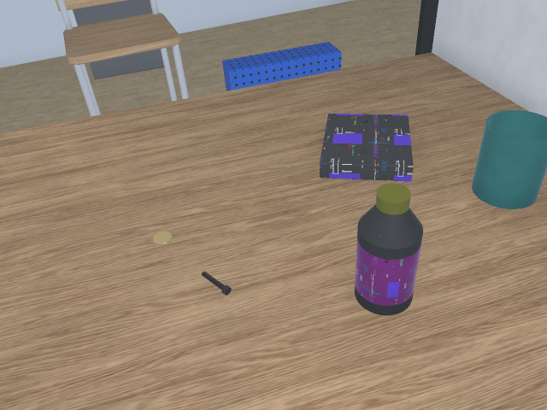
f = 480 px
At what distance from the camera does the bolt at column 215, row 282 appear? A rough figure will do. Approx. 53 centimeters
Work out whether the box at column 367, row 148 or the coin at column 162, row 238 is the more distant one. The box
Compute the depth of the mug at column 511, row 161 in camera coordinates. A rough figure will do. Approx. 56 centimeters
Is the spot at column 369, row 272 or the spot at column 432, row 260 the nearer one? The spot at column 369, row 272
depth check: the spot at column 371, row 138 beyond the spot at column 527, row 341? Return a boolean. True
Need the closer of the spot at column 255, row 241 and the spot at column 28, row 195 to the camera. The spot at column 255, row 241
